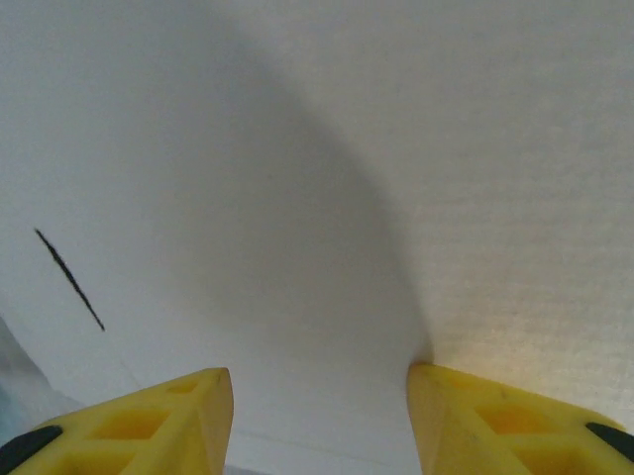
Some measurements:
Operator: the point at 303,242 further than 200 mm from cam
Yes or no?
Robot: no
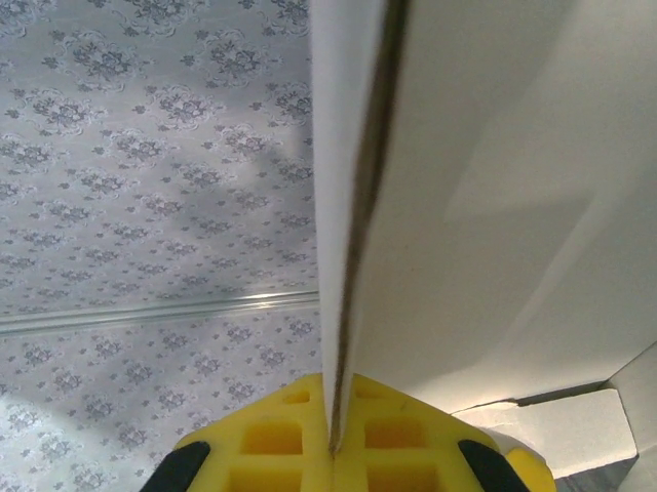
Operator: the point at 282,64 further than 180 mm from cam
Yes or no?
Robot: yes
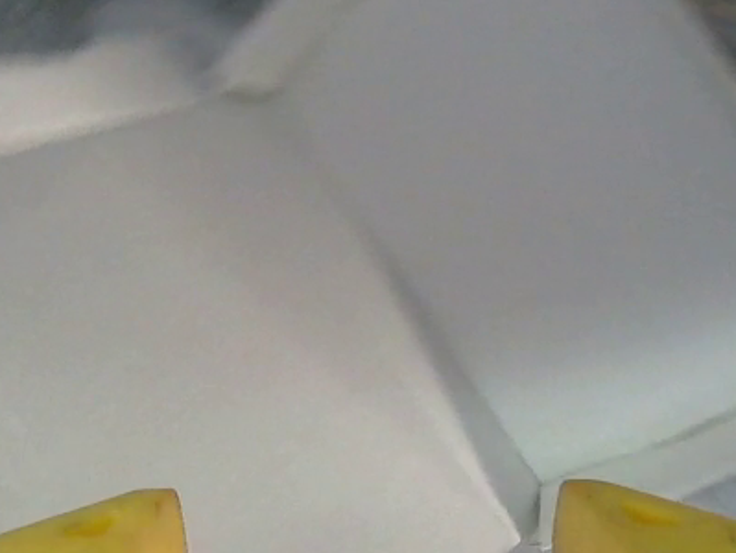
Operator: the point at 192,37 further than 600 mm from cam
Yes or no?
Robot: no
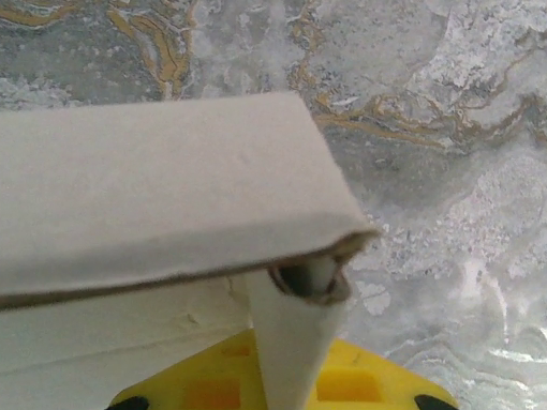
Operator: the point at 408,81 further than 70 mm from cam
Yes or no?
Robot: yes
